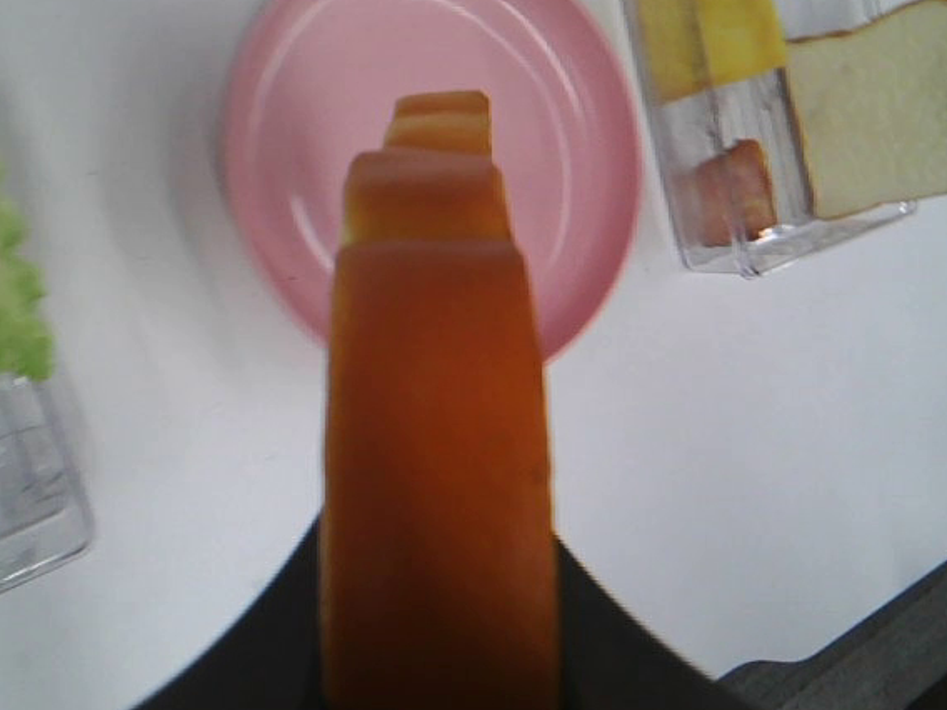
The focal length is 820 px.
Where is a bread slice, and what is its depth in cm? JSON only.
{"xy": [876, 87], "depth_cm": 44.1}
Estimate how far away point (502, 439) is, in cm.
6.6
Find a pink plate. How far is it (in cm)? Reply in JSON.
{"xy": [342, 45], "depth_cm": 37.2}
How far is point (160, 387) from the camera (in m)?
0.346
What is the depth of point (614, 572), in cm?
44.4
